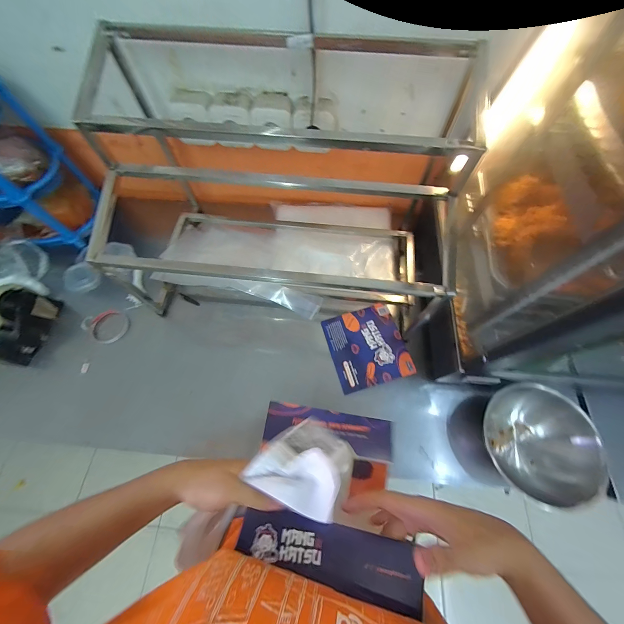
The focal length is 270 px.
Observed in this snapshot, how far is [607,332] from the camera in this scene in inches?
10.47

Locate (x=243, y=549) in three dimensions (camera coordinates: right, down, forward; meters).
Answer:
(-0.062, 0.218, 0.245)

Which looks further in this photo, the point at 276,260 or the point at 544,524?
the point at 544,524

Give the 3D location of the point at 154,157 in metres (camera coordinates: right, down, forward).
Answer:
(-0.393, -0.386, 0.667)

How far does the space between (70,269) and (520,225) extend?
1005 millimetres

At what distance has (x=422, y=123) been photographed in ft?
1.728

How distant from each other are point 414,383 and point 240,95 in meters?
0.684

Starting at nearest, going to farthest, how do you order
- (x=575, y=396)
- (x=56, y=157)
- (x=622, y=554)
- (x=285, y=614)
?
(x=285, y=614)
(x=575, y=396)
(x=56, y=157)
(x=622, y=554)

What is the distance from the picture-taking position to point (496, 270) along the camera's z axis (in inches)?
17.42

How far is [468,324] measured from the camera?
0.482m

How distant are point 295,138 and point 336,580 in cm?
68.7

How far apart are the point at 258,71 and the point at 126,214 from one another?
66.4 cm

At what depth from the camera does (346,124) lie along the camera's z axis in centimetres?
55.4

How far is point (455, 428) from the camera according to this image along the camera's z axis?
57.2 centimetres

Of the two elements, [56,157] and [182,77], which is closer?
[182,77]

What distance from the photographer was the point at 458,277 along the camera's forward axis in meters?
0.539

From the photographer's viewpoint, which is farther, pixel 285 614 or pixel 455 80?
pixel 455 80

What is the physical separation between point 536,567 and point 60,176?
1057mm

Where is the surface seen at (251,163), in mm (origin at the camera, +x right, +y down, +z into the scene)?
(-152, -375, 675)

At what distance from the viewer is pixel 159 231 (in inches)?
39.27

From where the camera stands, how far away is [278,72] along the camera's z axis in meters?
0.489

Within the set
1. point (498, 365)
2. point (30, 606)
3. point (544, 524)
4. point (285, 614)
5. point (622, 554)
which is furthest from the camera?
point (544, 524)

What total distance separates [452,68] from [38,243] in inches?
38.45
